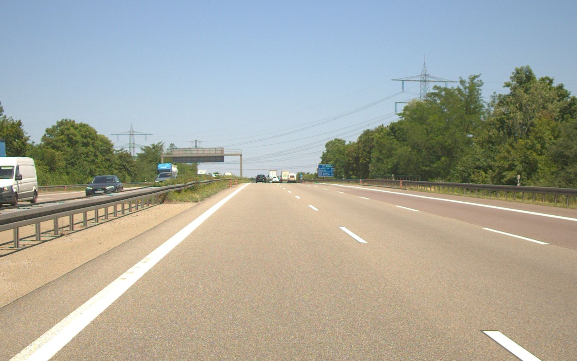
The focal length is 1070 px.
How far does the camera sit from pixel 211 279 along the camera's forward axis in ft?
47.9

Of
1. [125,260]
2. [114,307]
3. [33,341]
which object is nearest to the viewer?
[33,341]

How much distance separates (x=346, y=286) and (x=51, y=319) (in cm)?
447

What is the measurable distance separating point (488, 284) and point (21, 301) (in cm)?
621

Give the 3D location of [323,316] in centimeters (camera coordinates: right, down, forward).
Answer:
(36, 141, 1113)

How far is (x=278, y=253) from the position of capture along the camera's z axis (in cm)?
1927

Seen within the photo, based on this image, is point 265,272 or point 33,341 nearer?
point 33,341

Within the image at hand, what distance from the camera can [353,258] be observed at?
1805 cm

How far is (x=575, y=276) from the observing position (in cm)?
1555

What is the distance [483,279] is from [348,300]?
3.31 m

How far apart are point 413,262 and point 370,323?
23.1 feet

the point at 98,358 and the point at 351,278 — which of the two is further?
the point at 351,278

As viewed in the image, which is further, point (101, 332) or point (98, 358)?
point (101, 332)

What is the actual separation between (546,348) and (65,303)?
212 inches

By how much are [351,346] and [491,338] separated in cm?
139

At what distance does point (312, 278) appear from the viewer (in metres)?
14.7

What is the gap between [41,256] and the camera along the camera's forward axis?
18657mm

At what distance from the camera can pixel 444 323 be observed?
1057cm

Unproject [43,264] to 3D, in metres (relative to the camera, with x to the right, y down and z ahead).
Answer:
(-3.92, 1.33, 17.01)

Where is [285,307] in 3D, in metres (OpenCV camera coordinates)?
(-0.03, 1.39, 11.77)

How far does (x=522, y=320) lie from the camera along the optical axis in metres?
10.9

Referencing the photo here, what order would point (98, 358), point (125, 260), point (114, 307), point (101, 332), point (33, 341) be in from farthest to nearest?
point (125, 260) → point (114, 307) → point (101, 332) → point (33, 341) → point (98, 358)

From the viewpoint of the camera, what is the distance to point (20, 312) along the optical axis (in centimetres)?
1117
